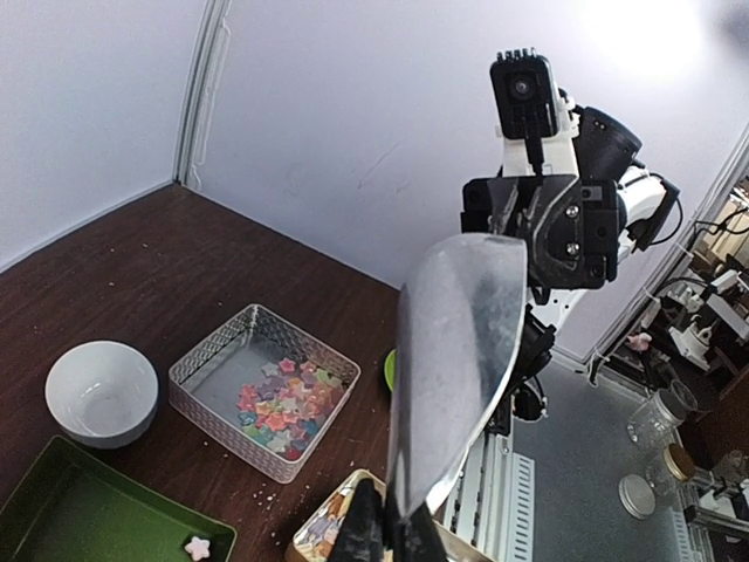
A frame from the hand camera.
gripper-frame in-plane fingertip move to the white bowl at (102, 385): 30.4 centimetres to the left, 14.3 centimetres down
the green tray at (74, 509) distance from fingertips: 36.3 centimetres
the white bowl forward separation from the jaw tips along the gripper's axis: 20.3 centimetres
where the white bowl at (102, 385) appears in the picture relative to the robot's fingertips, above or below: above
